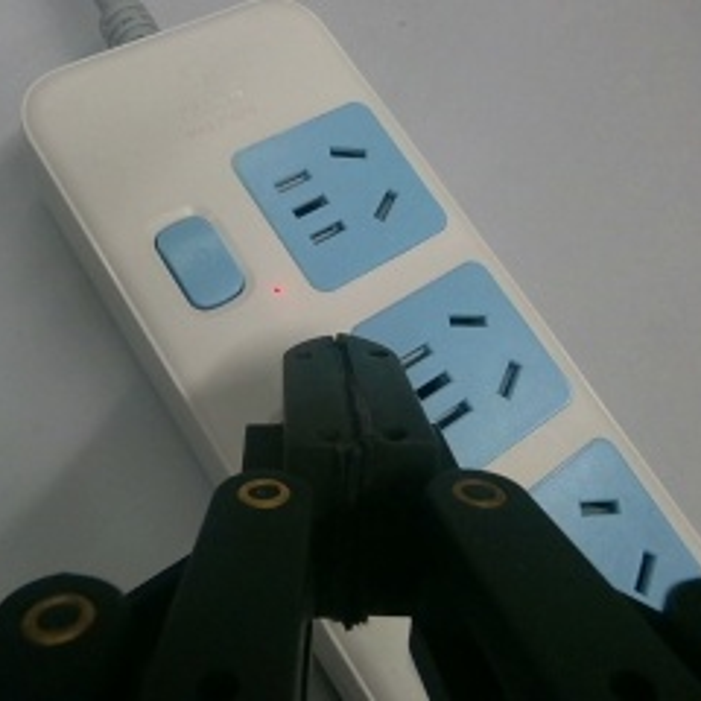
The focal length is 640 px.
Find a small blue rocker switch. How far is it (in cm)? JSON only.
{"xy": [197, 264], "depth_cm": 11.9}
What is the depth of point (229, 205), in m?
0.124
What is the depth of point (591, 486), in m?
0.119
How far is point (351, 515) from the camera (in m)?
0.077
